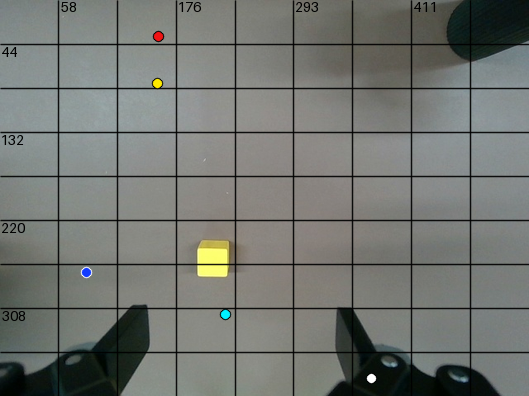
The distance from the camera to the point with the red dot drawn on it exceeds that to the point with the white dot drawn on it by 41.1 centimeters.
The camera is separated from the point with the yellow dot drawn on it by 52.2 centimeters.
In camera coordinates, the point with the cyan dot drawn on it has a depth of 59.9 centimeters.
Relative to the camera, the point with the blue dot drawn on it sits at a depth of 58.5 centimeters.
